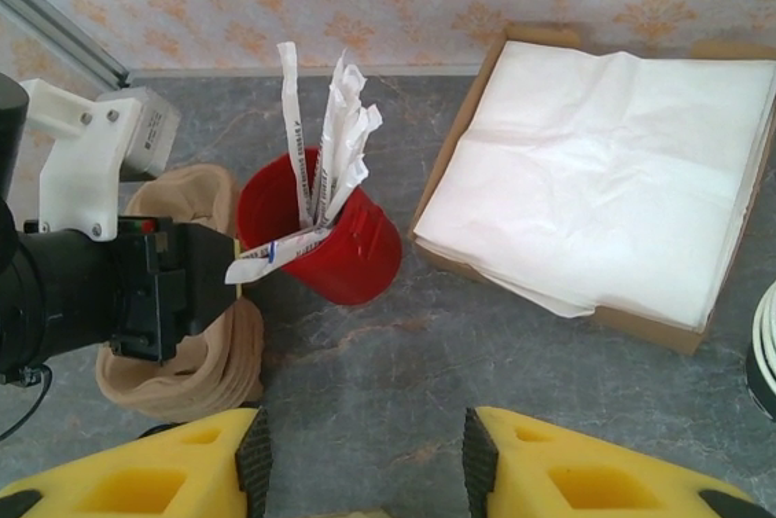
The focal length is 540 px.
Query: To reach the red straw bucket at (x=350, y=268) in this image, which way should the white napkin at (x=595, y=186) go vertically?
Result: down
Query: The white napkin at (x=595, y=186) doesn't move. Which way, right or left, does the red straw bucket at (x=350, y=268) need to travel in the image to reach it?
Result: right
